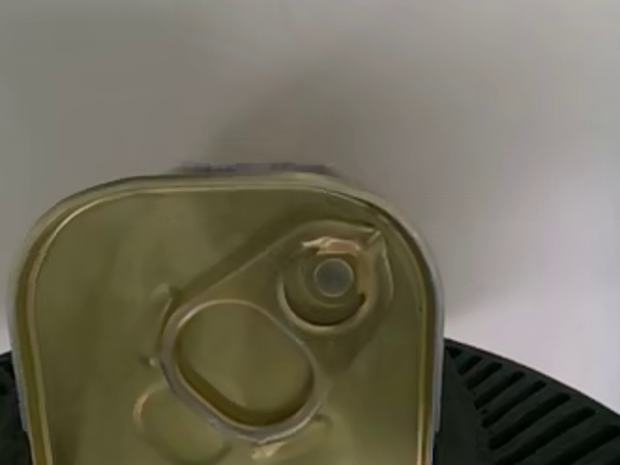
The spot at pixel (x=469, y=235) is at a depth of 15.5 cm.
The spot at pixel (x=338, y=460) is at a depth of 9.3 cm.
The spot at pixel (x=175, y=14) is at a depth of 15.3 cm.
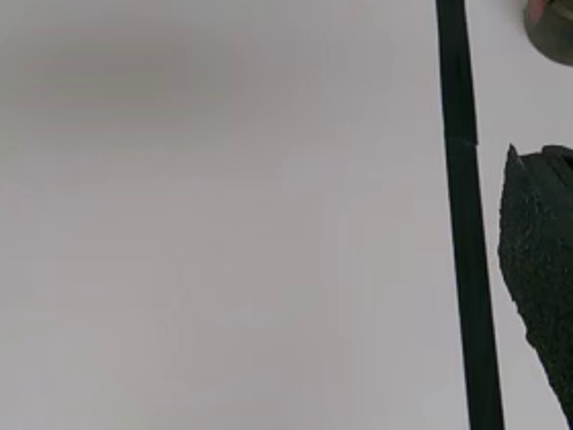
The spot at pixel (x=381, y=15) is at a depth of 49.7 cm.
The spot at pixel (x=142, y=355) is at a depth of 43.4 cm.
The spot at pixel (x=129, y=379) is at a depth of 43.0 cm.
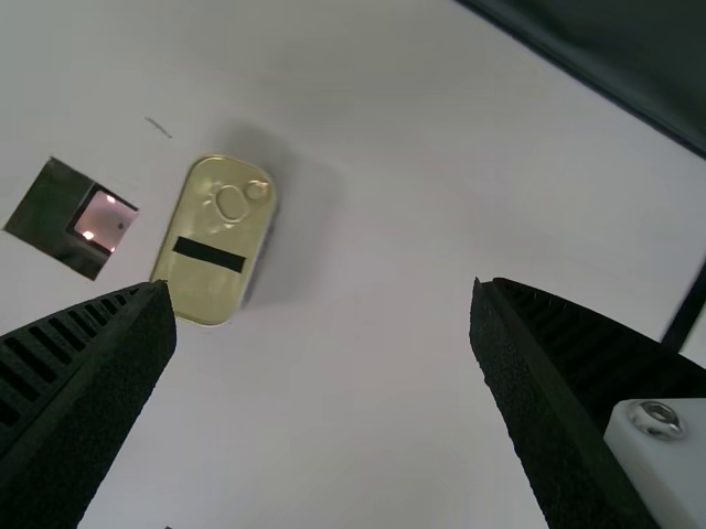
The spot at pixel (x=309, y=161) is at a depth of 31.4 cm.
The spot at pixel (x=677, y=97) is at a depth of 30.1 cm.
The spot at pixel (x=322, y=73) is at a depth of 31.5 cm.
